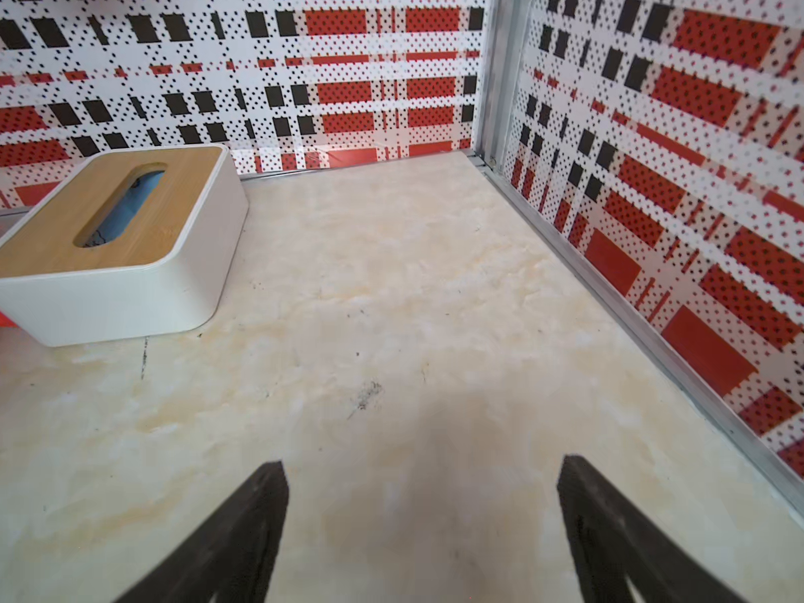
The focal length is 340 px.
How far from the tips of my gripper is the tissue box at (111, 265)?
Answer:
247 millimetres
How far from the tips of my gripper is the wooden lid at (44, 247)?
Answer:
302 millimetres
